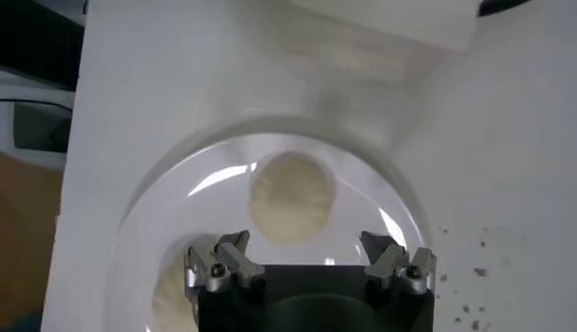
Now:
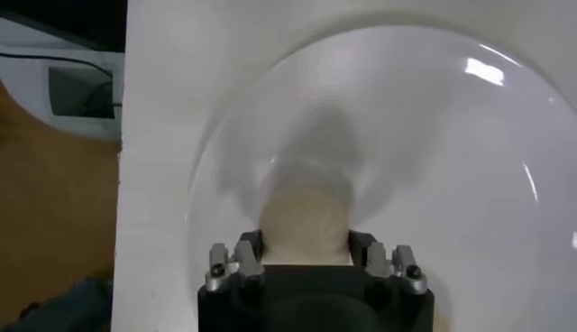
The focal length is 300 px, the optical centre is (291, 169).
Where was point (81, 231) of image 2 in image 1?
[34, 260]
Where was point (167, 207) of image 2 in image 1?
[96, 261]
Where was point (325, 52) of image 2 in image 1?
[225, 147]
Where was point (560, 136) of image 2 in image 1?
[399, 215]
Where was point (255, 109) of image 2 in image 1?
[169, 187]
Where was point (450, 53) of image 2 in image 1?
[318, 151]
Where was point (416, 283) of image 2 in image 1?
on the gripper
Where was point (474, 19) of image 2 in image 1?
[344, 122]
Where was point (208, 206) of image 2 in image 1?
[128, 262]
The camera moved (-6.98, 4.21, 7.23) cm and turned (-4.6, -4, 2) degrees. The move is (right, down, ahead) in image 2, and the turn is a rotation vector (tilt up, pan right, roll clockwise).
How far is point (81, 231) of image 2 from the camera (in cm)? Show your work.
Same point in image 1: (34, 260)
Lens distortion: small
With the camera's turn undone = (34, 260) rotated by (4.6, 4, -2) degrees = (76, 238)
Shift in y = 238 - 231 = 7 px, too small to triangulate
Depth: about 102.7 cm
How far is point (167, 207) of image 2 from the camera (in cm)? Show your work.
Same point in image 1: (96, 261)
Lens distortion: small
With the camera's turn undone = (96, 261) rotated by (4.6, 4, -2) degrees = (131, 238)
Shift in x = 131 - 167 = -36 px
Pixels from centre = 131 - 291 = -160 px
Depth = (focal length * move right - pixels from centre * move ahead) / shift = (300 * (-6.98) - (-160) * 7.23) / (-36) = (-2094 - (-1156.8)) / (-36) = -937.2 / (-36) = 26.0 cm
